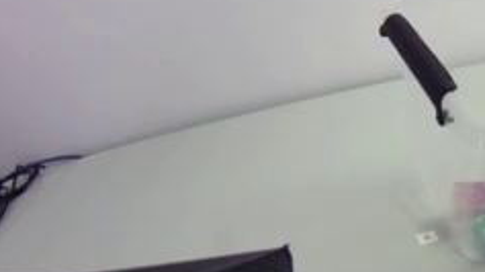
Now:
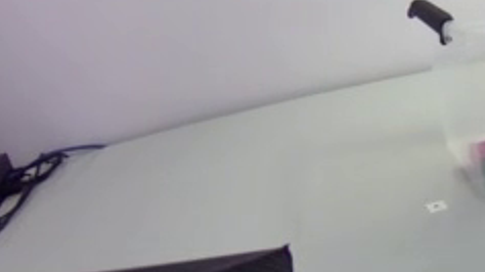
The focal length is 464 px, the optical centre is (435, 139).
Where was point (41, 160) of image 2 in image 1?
[18, 172]
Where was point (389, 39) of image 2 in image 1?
[366, 47]
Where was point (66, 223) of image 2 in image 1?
[43, 245]
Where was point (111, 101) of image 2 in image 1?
[85, 110]
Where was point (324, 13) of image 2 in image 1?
[302, 16]
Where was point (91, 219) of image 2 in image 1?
[67, 241]
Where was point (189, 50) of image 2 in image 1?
[163, 57]
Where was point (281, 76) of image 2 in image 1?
[259, 82]
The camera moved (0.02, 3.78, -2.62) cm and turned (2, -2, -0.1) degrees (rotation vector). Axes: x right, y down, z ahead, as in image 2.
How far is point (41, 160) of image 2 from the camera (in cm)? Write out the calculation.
In image 1: (18, 172)
Lens distortion: too large to triangulate
Estimated depth ~ 59.0 cm
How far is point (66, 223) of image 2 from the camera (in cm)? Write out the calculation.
In image 1: (43, 245)
Lens distortion: too large to triangulate
Estimated depth ~ 45.8 cm
